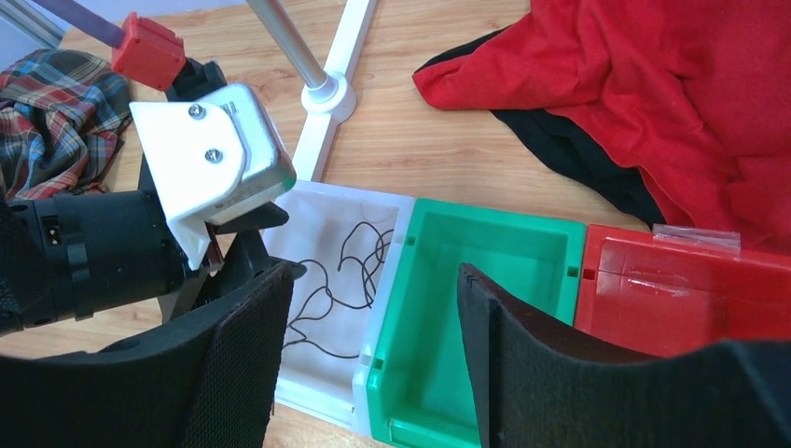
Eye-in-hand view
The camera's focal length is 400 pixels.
Gripper yanks the metal pole at column 272, row 18 sideways, camera view: which way does it go, right or left?
Right
In which direction, right or left, would the metal pole at column 272, row 18 travel across the frame if it were taken away from the middle?
Left
